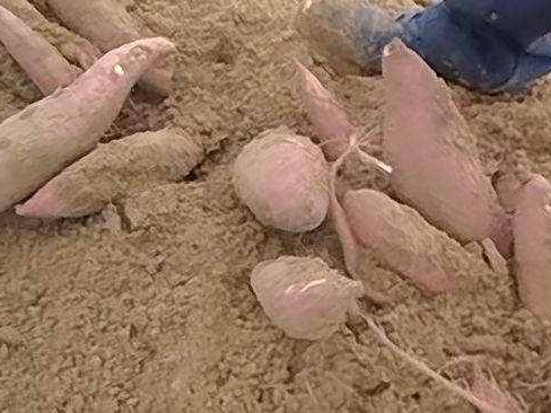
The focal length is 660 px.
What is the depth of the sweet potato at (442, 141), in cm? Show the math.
Edges: (388, 44), (465, 242)
Real span: about 18.7 cm
Span in the image = sqrt((465 - 388)^2 + (242 - 44)^2) = 212 px
Distance = focal length * real span / span in the image = 660 * 18.7 / 212 = 58.2 cm
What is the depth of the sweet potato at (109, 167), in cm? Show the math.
Edges: (15, 212), (197, 143)
Real span: about 18.9 cm
Span in the image = sqrt((197 - 15)^2 + (212 - 143)^2) = 195 px
Distance = focal length * real span / span in the image = 660 * 18.9 / 195 = 64.0 cm
